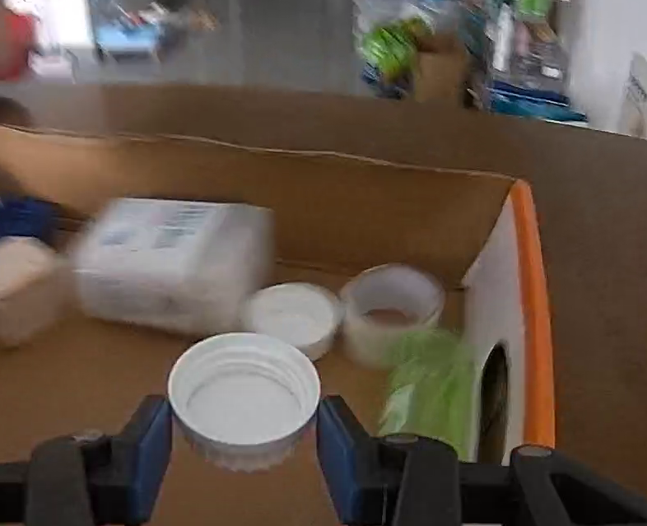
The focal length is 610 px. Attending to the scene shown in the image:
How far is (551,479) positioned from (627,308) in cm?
25.7

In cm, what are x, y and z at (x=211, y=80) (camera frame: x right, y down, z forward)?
(-46.3, -78.1, 250.4)

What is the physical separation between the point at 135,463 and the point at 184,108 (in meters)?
0.419

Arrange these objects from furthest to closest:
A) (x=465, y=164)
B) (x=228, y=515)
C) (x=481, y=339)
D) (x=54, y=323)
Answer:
1. (x=465, y=164)
2. (x=54, y=323)
3. (x=481, y=339)
4. (x=228, y=515)

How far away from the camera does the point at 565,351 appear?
0.279m

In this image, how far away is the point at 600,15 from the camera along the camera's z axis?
4.703ft

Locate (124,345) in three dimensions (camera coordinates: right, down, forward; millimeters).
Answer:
(-91, 38, 270)

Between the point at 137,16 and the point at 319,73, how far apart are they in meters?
0.982

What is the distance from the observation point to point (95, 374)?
25.5 cm

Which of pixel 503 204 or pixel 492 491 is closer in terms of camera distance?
pixel 492 491

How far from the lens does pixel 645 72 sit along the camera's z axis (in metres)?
1.111

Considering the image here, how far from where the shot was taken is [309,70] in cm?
259.4

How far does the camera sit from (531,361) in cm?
18.5

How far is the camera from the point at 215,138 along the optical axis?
0.434 m

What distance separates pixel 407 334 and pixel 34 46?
9.435ft

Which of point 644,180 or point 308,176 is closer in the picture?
point 308,176

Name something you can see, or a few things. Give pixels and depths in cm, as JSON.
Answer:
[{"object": "white screw cap", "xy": [243, 401], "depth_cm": 13.3}]

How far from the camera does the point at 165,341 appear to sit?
272 mm
